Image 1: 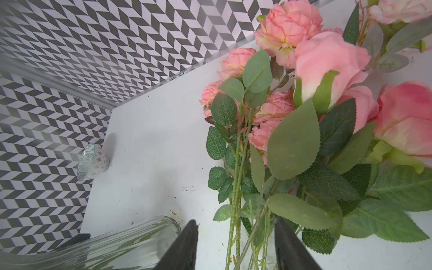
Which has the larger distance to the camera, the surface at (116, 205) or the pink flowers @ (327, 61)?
The surface at (116, 205)
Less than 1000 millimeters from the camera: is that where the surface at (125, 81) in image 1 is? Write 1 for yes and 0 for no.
1
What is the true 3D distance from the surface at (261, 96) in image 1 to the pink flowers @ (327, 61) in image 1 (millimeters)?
75 millimeters
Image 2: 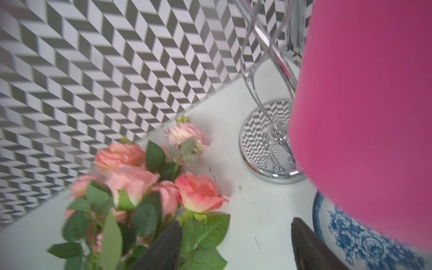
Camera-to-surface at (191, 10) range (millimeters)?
276 millimeters
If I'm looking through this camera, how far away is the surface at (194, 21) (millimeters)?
289 millimeters
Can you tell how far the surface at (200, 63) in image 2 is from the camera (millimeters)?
351 millimeters
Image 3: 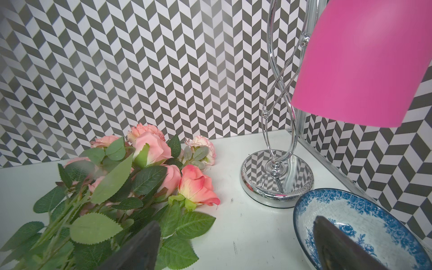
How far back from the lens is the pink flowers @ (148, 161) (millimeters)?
248 millimeters
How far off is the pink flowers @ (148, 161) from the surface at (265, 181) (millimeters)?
217 millimeters
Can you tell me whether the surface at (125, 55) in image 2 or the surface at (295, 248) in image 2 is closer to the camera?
The surface at (295, 248) in image 2
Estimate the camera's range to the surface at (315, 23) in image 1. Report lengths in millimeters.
152 millimeters
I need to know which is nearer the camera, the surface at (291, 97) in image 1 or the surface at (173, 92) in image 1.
The surface at (291, 97) in image 1
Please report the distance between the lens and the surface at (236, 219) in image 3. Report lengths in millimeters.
250 millimeters
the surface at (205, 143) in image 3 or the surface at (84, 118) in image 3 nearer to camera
The surface at (205, 143) in image 3
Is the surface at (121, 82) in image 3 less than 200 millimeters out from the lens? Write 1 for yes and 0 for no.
0
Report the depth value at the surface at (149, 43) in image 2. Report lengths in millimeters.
292 millimeters
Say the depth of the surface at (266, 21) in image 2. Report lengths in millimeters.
333 millimeters
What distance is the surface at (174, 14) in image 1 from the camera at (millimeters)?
310 millimeters
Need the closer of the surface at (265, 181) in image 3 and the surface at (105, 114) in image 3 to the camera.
The surface at (265, 181) in image 3
